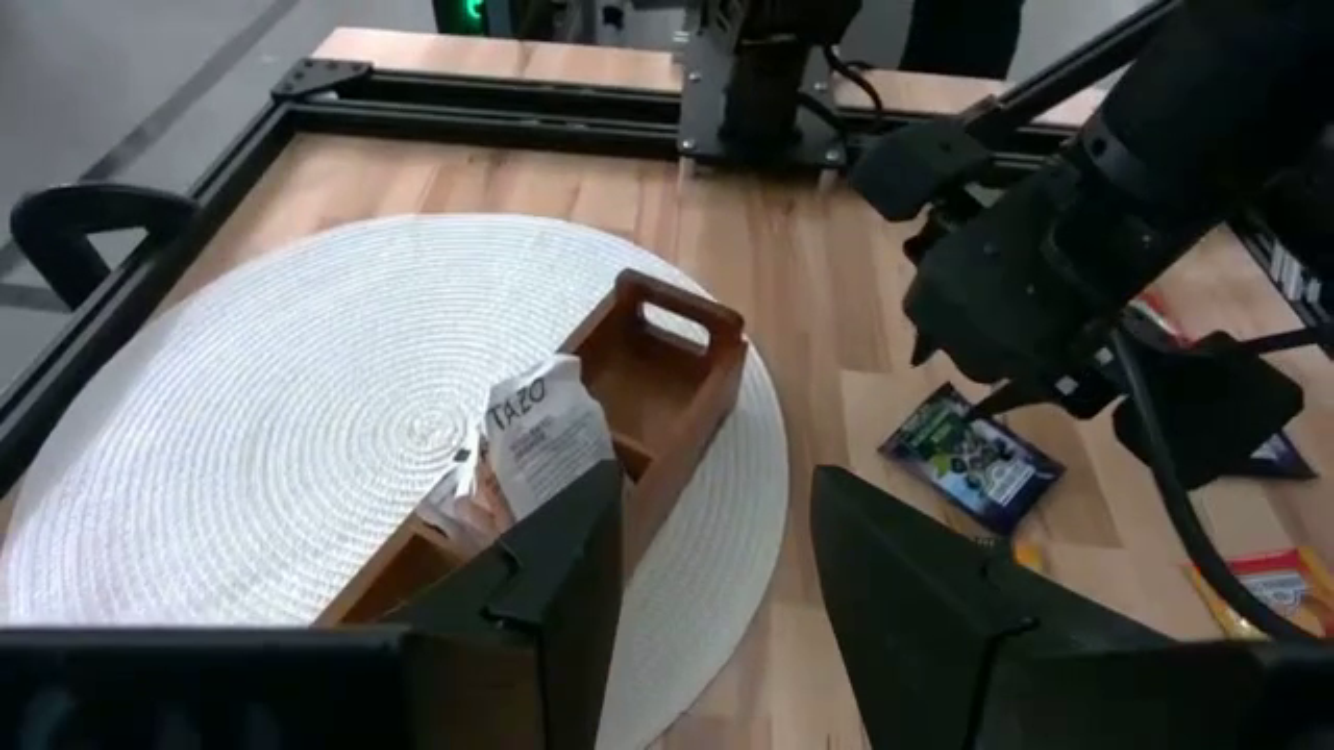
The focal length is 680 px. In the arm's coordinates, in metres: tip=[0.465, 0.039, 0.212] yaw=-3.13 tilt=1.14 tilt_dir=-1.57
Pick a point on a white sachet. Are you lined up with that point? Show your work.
White sachet: at (547, 426)
Spot straight below the gripper: below the image
Gap right in the image ~ -0.057 m
Gap up in the image ~ 0.112 m
Image right, in the arm's axes = (cos(yaw), sin(yaw)) = (cos(-3.13), sin(-3.13)) = (-1.000, -0.012)
Image up, in the arm's axes = (-sin(yaw), cos(yaw)) = (0.012, -1.000)
Move = gap right * image right + gap up * image up = -0.057 * (-1.000, -0.012) + 0.112 * (0.012, -1.000) = (0.058, -0.111) m
Goal = tip + move = (0.465, 0.039) + (0.058, -0.111) = (0.523, -0.072) m
Distance to move = sqrt(0.058**2 + (-0.111)**2) = 0.125 m
Lined up (within 0.02 m)? 0.125 >= 0.02, so no
